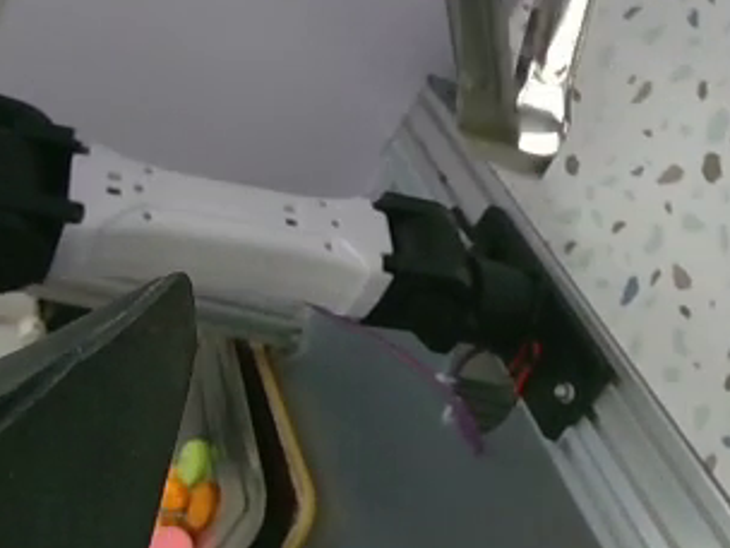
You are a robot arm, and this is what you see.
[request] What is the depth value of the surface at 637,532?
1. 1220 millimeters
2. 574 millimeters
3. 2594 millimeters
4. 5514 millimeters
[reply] 2
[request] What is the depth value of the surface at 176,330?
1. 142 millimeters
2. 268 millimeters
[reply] 1
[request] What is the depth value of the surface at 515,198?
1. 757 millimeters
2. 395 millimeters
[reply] 1
